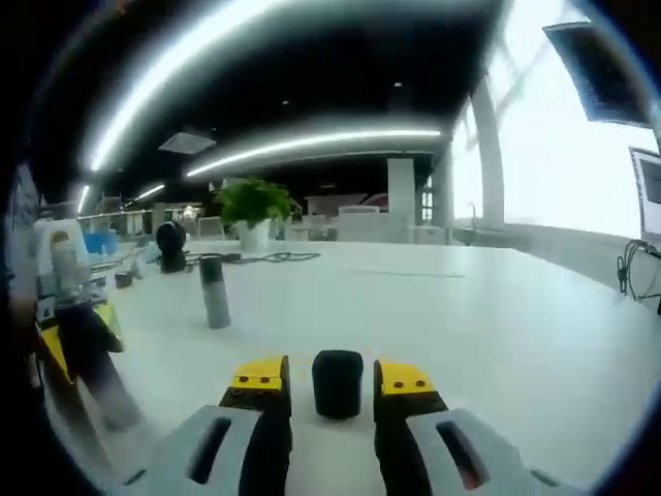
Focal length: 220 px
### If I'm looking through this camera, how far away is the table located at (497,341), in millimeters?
177 millimeters

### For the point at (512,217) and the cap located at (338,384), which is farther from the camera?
the point at (512,217)

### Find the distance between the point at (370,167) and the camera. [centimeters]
490.5 centimeters

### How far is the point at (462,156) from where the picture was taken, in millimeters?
2894 millimeters

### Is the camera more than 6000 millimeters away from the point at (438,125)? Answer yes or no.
no

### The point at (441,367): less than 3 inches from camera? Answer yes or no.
no

